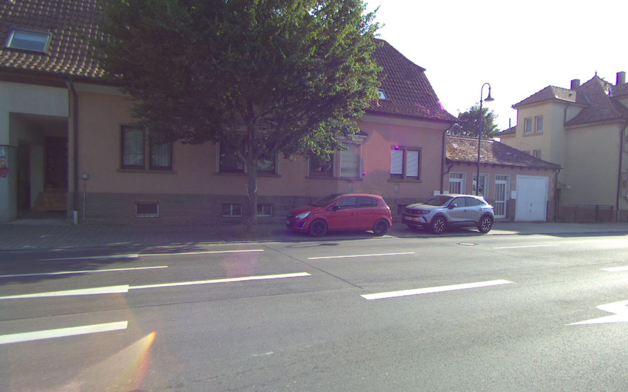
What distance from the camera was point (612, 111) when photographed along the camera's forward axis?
2416 centimetres

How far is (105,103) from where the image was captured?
13.5 meters

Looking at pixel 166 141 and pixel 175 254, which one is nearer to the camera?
pixel 175 254

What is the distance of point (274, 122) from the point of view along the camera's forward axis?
13.2 m

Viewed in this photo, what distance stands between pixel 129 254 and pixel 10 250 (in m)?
2.79

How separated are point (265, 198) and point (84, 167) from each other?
21.3ft

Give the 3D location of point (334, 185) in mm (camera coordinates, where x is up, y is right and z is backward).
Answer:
(422, 928, -16582)

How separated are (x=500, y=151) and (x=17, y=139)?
76.6ft

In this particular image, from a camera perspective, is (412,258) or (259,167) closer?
(412,258)

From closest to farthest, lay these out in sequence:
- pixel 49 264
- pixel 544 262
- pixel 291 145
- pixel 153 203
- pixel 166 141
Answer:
pixel 49 264
pixel 544 262
pixel 166 141
pixel 291 145
pixel 153 203

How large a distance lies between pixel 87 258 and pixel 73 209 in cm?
635

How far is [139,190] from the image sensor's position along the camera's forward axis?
46.1 ft

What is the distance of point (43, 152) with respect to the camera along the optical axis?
16.2 m

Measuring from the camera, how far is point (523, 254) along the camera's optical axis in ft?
30.9

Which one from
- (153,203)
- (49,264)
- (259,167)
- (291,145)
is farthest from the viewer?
(259,167)

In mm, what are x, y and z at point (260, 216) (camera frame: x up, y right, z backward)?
(-788, -2200, -15508)

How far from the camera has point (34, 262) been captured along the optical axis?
24.5ft

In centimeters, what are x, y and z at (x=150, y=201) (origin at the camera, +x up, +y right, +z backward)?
(-21, -614, -1440)

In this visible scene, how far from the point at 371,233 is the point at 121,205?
29.7 ft

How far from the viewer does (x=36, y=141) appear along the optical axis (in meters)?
15.8

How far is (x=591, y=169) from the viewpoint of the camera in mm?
25195

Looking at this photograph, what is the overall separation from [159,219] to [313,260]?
28.0 feet
